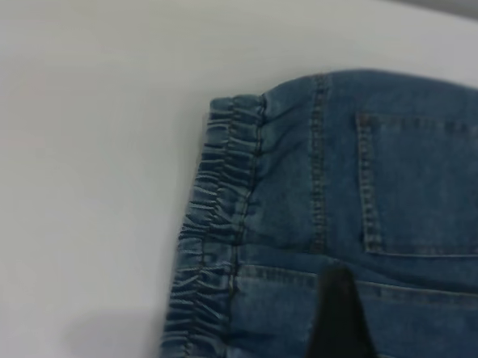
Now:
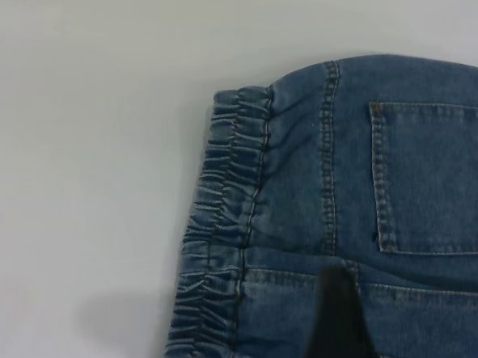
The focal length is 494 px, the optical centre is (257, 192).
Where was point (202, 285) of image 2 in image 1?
[197, 280]
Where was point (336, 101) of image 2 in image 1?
[324, 111]
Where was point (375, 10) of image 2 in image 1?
[361, 30]
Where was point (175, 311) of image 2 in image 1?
[171, 305]
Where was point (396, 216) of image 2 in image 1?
[382, 219]
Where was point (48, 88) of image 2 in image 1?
[51, 93]
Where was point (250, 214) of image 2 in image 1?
[243, 214]
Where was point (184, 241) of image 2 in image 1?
[180, 238]
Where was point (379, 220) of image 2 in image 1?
[366, 222]
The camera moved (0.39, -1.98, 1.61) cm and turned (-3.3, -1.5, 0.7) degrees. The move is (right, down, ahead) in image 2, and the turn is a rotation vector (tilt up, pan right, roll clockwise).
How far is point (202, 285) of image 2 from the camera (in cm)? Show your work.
Same point in image 1: (197, 280)
Lens distortion: small
Corrected for the turn = (197, 280) rotated by (3.3, 1.5, -0.7) degrees = (211, 251)
Parallax in y = 251 − 285 = -34 px
Pixels from centre = 251 − 192 = 59 px
Depth = (focal length × move down − pixels from centre × move ahead) ÷ parallax = (494 × (-1.98) − 59 × 1.61) ÷ (-34) = (-978.12 − 94.99) ÷ (-34) = -1073.11 ÷ (-34) = 31.6 cm
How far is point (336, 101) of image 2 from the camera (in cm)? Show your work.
Same point in image 1: (324, 111)
Lens distortion: small
Corrected for the turn = (324, 111) rotated by (3.3, 1.5, -0.7) degrees = (337, 80)
Parallax in y = 80 − 101 = -21 px
Pixels from centre = 80 − 192 = -112 px
Depth = (focal length × move down − pixels from centre × move ahead) ÷ parallax = (494 × (-1.98) − (-112) × 1.61) ÷ (-21) = (-978.12 − (-180.32)) ÷ (-21) = -797.8 ÷ (-21) = 38.0 cm
